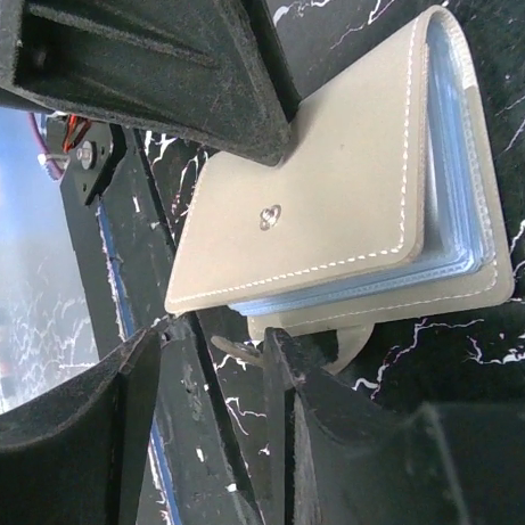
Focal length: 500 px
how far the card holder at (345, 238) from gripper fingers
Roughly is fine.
I estimate 5 cm.
